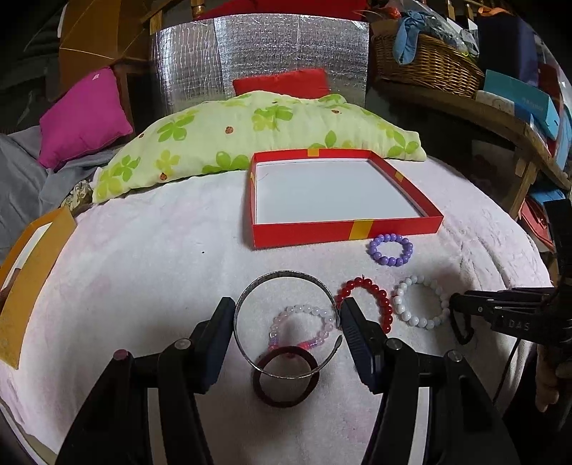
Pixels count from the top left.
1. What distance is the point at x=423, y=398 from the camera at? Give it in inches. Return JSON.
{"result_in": 4.7}
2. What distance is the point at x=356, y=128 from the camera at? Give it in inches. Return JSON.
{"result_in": 17.7}
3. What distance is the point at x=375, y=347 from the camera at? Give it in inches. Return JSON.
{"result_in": 2.9}
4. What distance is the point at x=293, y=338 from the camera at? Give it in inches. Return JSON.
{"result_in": 6.8}
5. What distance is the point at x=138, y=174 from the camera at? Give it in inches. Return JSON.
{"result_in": 15.3}
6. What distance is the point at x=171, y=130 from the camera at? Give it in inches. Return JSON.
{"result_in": 15.9}
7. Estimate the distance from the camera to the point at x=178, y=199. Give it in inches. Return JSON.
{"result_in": 14.1}
